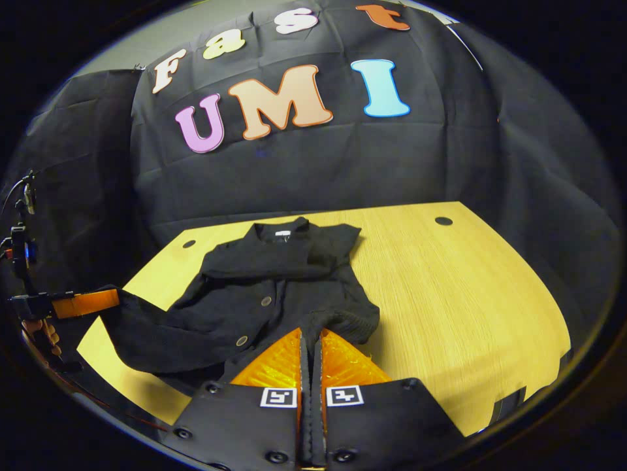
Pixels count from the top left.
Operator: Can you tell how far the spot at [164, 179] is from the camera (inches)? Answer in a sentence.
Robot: The depth of the spot at [164, 179] is 34.5 in.
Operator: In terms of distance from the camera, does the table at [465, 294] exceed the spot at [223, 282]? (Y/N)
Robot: N
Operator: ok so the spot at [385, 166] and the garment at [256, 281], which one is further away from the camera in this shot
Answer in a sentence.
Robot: Depth comparison of the spot at [385, 166] and the garment at [256, 281]: the farther is the spot at [385, 166].
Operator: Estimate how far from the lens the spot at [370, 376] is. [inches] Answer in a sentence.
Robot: The distance between the lens and the spot at [370, 376] is 3.1 in.
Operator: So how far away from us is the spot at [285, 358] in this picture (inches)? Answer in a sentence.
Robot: The estimated depth of the spot at [285, 358] from the camera is 3.9 in.
